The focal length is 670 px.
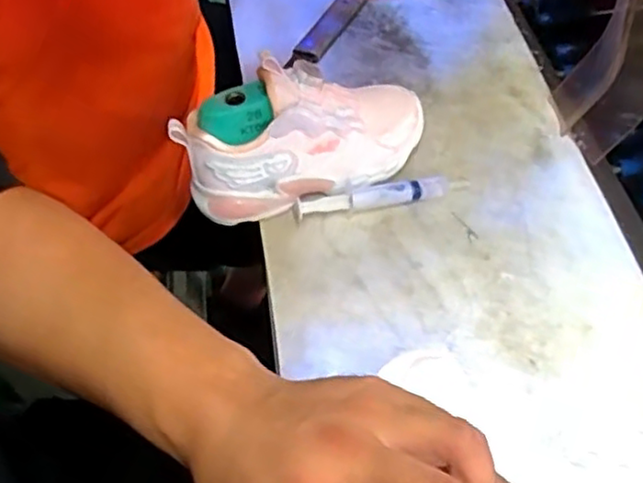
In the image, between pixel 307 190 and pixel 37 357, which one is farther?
pixel 307 190

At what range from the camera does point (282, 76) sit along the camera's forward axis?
483 millimetres

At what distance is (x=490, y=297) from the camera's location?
1.569 ft

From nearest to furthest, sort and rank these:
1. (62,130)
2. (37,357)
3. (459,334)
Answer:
(37,357), (459,334), (62,130)

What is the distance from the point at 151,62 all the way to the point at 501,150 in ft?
1.061

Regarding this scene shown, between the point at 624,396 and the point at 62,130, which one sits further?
the point at 62,130

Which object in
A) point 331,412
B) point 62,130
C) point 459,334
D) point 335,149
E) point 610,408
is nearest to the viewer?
point 331,412

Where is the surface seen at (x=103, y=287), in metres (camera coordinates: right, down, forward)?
(-0.116, 0.024, 0.377)

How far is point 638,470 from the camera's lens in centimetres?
40.1

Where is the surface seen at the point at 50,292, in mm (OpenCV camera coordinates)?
(-145, 27, 381)

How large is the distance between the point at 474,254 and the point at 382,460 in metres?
0.245

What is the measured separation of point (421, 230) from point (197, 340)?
0.723 feet

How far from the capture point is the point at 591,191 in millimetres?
531

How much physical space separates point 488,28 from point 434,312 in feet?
1.133

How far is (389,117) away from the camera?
1.755ft

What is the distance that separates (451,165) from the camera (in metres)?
0.557

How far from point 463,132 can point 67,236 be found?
0.336 meters

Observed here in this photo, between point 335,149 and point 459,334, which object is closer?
point 459,334

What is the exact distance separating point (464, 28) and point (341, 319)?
0.360 m

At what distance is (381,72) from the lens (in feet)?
2.117

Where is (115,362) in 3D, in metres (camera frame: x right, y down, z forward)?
(-0.104, 0.061, 0.358)

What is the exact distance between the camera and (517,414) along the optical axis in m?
0.425

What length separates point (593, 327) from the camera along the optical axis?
1.486 ft
